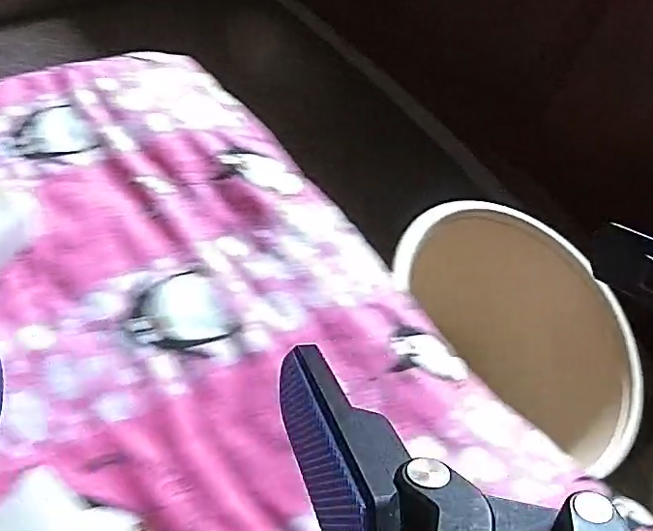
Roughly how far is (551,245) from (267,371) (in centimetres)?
38.9

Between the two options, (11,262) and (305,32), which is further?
(305,32)

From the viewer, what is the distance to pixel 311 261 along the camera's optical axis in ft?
1.04

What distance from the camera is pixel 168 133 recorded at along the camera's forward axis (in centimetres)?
33.8

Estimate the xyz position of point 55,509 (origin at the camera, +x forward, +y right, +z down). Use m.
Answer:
(0.178, -0.087, 0.086)

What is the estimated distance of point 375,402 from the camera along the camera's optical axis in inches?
10.99

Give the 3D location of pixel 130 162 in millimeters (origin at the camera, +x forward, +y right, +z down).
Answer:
(318, -109, -58)

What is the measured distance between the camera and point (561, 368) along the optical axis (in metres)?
0.59

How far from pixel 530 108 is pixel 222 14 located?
812 millimetres

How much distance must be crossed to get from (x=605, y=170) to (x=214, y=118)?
935 millimetres

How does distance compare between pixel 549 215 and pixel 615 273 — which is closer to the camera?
pixel 615 273

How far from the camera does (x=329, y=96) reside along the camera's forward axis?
1.34 meters

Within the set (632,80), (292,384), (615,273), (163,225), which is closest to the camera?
(292,384)

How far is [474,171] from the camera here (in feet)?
4.28

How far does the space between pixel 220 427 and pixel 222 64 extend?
1190 millimetres

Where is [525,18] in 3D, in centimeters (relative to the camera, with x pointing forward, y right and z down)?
(105.2, 41.6, -45.2)

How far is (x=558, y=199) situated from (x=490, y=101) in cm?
24.5

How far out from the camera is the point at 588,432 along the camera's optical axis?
51.3 cm

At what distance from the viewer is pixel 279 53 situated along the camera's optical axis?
1393mm

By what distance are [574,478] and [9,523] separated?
25.0 cm

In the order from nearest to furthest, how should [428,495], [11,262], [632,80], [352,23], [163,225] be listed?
1. [428,495]
2. [11,262]
3. [163,225]
4. [632,80]
5. [352,23]

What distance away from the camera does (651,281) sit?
0.568 ft
